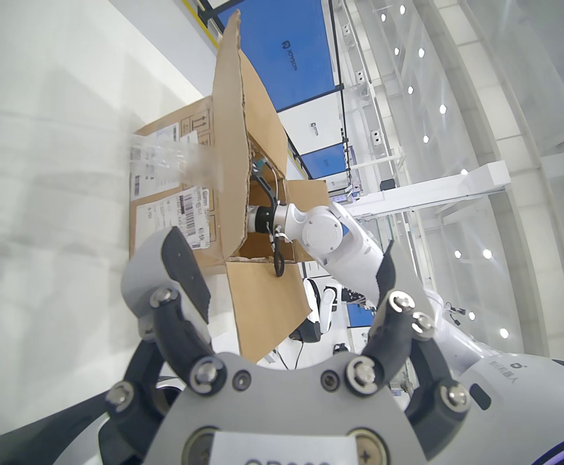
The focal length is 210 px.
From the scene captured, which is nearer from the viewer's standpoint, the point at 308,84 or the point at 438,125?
the point at 308,84

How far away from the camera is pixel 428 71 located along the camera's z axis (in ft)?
15.12

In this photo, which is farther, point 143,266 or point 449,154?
point 449,154

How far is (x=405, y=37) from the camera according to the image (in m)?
4.82

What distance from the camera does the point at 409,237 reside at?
6.27 meters

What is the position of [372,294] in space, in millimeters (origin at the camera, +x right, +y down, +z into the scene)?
(152, 112, 374)

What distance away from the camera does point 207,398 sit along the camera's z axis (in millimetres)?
55

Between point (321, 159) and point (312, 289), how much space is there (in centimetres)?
272.5

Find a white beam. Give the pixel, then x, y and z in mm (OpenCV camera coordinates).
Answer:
(441, 190), at (3337, -918, 4461)

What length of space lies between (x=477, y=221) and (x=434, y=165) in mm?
1709

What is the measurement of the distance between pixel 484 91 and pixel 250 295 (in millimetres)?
5841

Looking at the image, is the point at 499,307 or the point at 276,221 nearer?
the point at 276,221

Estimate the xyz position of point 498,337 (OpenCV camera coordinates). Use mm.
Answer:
(4611, 2313, 4235)

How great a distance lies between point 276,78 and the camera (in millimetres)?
2471

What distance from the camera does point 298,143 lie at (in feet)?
12.25

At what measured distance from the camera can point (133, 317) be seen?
27.3 centimetres

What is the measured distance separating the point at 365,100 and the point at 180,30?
5384 millimetres

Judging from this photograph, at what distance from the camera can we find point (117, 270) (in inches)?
10.55
